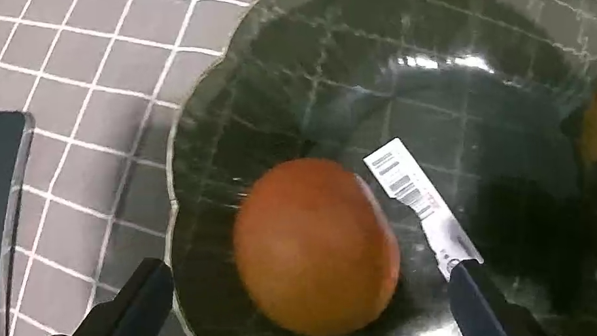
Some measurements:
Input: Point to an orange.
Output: <318, 246>
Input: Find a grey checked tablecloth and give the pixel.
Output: <63, 6>
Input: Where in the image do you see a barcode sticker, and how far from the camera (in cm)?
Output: <410, 183>, 18.4 centimeters
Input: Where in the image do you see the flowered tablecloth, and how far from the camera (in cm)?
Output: I can't see the flowered tablecloth here.
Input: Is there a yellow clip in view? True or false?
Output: false
